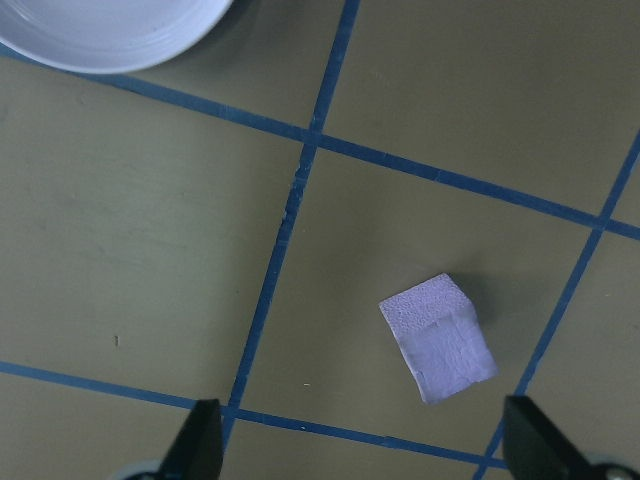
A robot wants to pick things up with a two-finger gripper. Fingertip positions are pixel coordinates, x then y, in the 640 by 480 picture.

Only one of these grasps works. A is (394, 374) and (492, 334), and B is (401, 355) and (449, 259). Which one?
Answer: A

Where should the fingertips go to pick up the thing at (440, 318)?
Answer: [[387, 356], [483, 314]]

